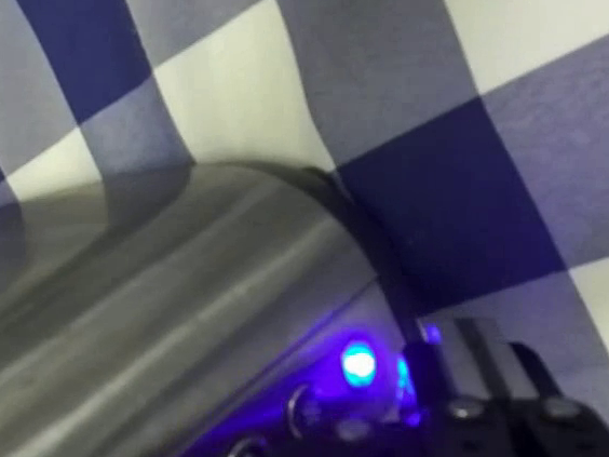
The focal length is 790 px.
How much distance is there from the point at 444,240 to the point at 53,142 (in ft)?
0.43

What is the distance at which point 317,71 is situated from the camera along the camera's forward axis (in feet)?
0.65

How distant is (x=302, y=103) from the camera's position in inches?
8.03

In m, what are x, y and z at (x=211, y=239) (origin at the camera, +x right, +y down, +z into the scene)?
(-0.020, 0.002, 0.172)

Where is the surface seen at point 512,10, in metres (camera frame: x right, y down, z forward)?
(0.044, -0.046, 0.170)

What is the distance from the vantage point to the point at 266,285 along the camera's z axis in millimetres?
165

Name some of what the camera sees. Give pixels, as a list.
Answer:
- blue light (357, 365)
- toaster (55, 326)

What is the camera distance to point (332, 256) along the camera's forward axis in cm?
17.7

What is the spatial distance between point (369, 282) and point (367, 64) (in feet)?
0.17

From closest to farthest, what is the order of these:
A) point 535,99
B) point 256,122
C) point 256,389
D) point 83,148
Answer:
point 256,389 < point 535,99 < point 256,122 < point 83,148

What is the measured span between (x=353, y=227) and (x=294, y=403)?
2.06 inches

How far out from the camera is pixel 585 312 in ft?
0.61

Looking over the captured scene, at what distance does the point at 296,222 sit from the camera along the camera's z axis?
0.592ft

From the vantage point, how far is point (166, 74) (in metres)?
0.22

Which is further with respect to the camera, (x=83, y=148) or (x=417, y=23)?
(x=83, y=148)

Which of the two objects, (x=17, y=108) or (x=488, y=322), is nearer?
(x=488, y=322)

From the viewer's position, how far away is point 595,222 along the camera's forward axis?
0.578 feet

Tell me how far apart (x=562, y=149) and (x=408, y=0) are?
4.7cm
